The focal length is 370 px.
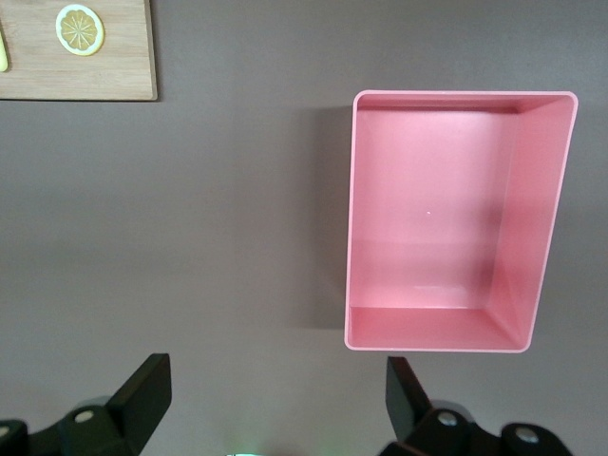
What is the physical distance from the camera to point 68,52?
47.2 cm

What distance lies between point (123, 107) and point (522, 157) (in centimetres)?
54.2

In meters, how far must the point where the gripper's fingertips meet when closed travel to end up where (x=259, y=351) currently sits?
0.461

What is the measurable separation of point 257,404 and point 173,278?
0.859 feet

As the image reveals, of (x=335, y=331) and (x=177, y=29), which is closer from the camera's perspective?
(x=177, y=29)

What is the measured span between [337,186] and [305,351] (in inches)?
10.80

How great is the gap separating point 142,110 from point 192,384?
44.3 centimetres

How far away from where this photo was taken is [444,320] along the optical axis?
1.764 feet

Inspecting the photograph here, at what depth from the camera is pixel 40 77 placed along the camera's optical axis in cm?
48.2

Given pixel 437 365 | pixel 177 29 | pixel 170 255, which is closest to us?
pixel 177 29

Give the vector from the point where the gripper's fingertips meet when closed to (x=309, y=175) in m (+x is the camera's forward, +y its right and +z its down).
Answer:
(0.355, 0.015, -0.136)

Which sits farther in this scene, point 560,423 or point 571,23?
point 560,423

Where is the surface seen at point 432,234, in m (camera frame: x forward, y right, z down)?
(0.535, 0.184, 0.007)

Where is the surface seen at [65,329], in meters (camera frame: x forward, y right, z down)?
(0.598, -0.396, 0.164)

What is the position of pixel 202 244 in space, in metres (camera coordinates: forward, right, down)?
(0.552, -0.155, 0.023)

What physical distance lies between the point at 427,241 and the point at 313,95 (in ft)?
0.867

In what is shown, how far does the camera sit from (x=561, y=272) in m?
0.546

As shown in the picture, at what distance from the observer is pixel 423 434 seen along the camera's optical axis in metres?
0.098

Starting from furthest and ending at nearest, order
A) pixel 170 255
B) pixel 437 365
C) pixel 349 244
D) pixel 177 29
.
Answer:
pixel 437 365 → pixel 170 255 → pixel 177 29 → pixel 349 244

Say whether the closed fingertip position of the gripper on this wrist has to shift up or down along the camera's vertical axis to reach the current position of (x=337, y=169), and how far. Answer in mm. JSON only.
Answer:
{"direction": "up", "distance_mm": 144}

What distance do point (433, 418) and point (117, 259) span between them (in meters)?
0.563

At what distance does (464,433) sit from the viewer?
9.8 cm

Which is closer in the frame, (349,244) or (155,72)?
(349,244)

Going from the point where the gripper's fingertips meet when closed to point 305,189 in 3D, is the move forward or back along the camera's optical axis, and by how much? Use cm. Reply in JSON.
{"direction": "forward", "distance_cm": 36.1}

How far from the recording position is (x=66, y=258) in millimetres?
564

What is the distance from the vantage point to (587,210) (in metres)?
0.520

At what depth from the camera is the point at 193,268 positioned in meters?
0.563
